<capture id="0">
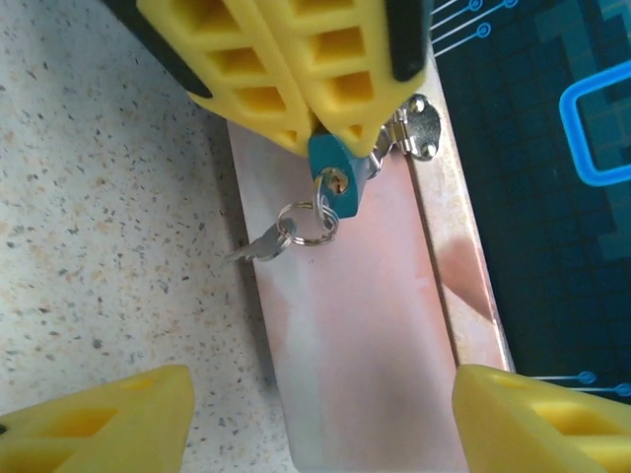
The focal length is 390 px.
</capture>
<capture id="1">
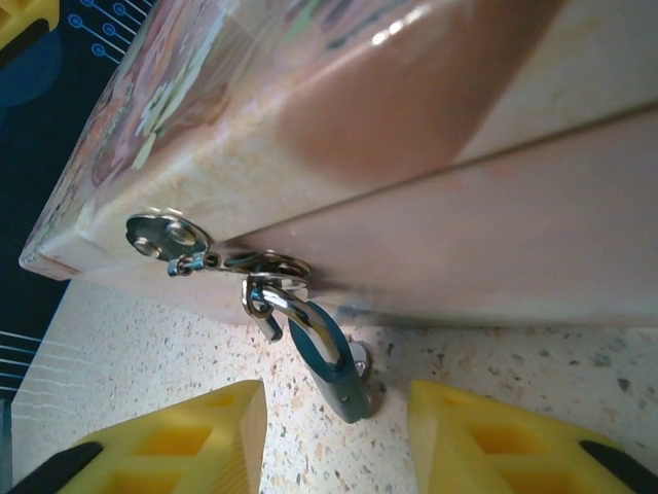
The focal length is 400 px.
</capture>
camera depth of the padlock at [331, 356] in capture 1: 9.5 cm
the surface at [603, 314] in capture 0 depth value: 51.4 cm
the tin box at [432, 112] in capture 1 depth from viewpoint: 4.2 cm
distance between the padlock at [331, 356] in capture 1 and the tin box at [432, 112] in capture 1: 6.7 cm
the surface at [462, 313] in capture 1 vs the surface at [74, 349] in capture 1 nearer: The surface at [462, 313] in capture 1
